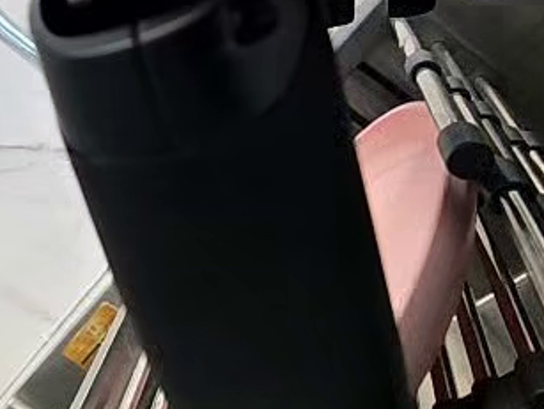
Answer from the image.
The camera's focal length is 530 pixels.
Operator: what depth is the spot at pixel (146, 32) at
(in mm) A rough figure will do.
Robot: 44 mm
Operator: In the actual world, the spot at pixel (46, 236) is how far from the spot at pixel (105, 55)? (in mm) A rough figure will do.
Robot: 546 mm
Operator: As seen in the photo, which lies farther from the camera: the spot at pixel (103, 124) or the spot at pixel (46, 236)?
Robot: the spot at pixel (46, 236)
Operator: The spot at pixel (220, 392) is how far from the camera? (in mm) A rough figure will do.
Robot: 60 mm
